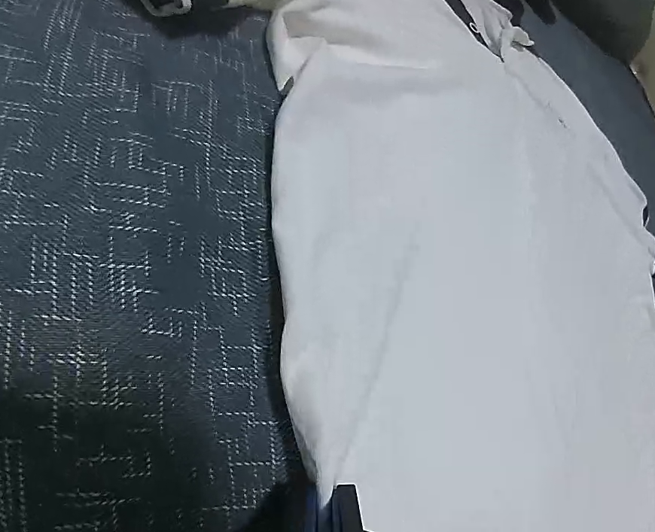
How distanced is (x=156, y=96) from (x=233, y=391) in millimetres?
102

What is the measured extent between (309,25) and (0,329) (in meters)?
0.18

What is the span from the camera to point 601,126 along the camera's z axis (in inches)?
24.04

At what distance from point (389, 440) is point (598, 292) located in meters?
0.25

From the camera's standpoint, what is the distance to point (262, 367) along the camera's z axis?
129mm

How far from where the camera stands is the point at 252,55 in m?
0.18

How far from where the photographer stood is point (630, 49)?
0.98 meters

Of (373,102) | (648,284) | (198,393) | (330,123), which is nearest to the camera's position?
(198,393)

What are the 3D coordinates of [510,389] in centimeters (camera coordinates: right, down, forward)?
(8.1, 5.1, 18.8)

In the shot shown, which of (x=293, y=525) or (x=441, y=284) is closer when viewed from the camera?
(x=293, y=525)

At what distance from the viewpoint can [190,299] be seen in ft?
0.41

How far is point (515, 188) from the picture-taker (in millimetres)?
268

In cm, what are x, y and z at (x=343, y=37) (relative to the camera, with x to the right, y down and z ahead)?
(0.8, -11.4, 20.9)

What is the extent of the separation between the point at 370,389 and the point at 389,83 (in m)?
0.15

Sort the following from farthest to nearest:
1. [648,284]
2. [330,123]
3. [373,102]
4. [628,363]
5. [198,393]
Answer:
[648,284] > [628,363] > [373,102] > [330,123] > [198,393]

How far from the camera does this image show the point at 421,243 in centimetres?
18.8

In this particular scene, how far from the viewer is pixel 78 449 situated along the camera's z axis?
0.09 m

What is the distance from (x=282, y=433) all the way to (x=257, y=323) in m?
0.03

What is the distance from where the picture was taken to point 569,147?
0.39m

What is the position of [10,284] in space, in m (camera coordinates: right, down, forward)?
(-0.078, 0.000, 0.095)

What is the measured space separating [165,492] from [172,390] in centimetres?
2.6

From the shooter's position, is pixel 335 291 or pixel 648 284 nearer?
pixel 335 291

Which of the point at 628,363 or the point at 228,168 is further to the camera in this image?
the point at 628,363
